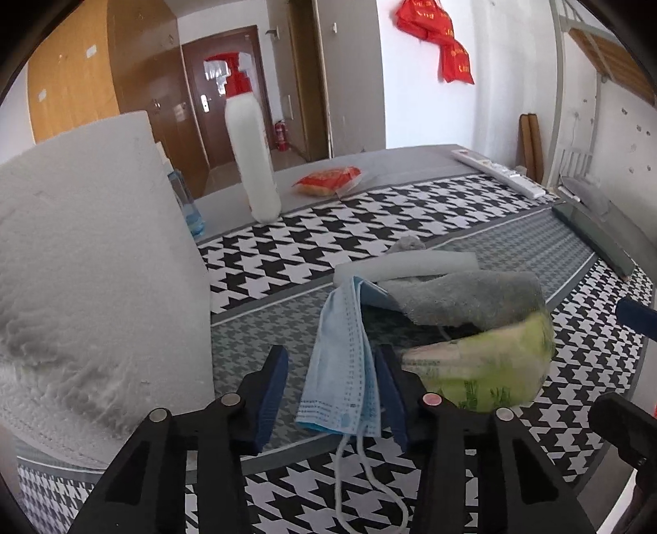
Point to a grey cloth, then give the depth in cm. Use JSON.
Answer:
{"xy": [464, 299], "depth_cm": 12.0}

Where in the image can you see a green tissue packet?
(488,369)

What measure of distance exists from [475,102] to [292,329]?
182.1 cm

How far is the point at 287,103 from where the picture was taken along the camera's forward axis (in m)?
2.551

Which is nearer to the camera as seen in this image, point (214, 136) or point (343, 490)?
point (343, 490)

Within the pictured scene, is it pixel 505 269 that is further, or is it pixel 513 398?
pixel 505 269

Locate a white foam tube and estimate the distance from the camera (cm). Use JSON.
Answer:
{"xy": [406, 265], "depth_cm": 17.4}

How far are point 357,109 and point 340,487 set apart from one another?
1681 mm

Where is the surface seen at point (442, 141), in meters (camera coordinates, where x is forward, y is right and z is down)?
(1.267, 0.687, -0.891)

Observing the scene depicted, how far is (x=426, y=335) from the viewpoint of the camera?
0.516 feet

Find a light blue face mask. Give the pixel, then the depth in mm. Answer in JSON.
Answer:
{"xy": [345, 369], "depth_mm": 124}

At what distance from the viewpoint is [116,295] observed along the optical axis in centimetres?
7.3

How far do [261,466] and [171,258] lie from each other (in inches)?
5.28

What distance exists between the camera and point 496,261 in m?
0.198

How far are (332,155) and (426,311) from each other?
2141 millimetres

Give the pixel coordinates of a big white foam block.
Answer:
(95, 267)

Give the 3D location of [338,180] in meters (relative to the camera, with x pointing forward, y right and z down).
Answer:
(0.292, 0.010, -0.129)

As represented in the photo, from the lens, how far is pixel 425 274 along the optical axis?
170 millimetres

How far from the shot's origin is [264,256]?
234 mm

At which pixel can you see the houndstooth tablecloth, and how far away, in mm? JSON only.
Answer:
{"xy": [287, 255], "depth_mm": 231}

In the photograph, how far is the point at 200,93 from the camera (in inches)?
91.17

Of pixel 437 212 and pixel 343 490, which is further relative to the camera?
pixel 437 212

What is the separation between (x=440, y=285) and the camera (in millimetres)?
125
